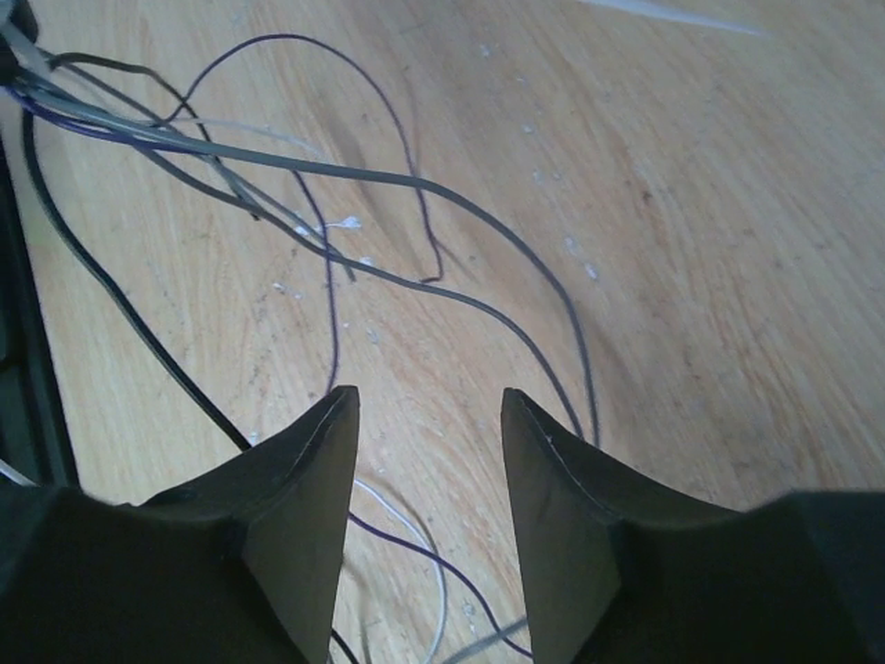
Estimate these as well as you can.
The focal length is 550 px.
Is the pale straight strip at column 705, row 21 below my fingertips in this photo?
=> No.
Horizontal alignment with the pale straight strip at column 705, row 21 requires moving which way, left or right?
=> Right, as far as I can tell.
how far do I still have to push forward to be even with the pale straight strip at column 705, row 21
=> 0.185 metres in the pointing direction.
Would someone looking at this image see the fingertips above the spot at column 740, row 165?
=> No.
